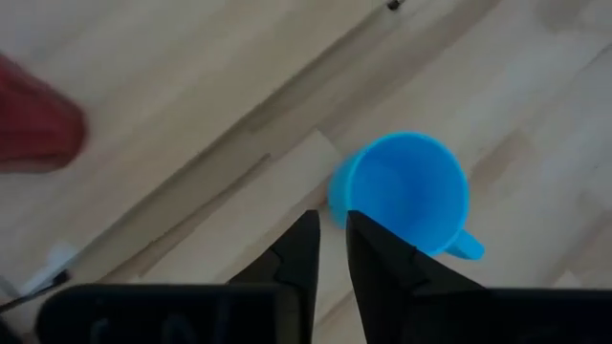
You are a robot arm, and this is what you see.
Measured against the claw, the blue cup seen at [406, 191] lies right.
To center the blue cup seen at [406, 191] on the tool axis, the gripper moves 8 cm right and 5 cm down.
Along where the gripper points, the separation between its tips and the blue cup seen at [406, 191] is 16 cm.
